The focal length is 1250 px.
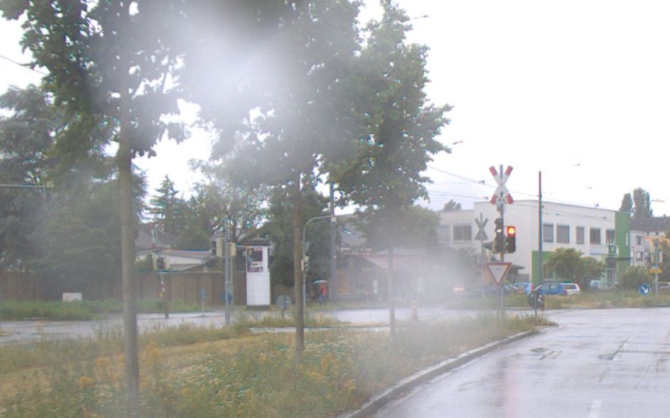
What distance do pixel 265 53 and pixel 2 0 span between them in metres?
6.99

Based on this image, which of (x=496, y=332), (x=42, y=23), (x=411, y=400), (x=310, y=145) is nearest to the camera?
(x=42, y=23)

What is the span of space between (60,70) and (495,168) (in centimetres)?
3230

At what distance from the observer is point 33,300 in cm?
7148

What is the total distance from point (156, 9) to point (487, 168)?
31778 millimetres

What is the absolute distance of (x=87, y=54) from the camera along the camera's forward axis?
1023 cm

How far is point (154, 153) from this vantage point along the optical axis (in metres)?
10.8

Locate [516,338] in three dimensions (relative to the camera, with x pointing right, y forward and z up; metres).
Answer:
(4.92, 33.62, -3.34)

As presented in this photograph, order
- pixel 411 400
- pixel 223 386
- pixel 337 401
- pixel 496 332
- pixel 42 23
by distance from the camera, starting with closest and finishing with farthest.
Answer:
pixel 42 23 < pixel 223 386 < pixel 337 401 < pixel 411 400 < pixel 496 332

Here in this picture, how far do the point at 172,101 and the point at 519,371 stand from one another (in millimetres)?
27223

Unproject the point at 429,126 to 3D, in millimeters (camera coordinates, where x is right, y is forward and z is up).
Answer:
(1803, 23834, 1496)

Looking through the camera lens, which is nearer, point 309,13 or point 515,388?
point 309,13

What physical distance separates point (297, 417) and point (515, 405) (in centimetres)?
2599

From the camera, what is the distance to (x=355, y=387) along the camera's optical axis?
14.9 metres

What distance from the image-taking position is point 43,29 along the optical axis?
10.4 meters

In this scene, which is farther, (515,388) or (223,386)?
(515,388)

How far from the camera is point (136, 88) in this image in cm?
1053

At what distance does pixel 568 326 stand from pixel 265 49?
25.7 m

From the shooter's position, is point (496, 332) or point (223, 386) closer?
point (223, 386)

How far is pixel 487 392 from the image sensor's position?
36628 millimetres

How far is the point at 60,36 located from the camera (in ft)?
33.7

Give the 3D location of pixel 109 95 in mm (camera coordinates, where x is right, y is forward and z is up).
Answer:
(-1815, 10366, 864)

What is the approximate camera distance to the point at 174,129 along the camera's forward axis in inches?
420
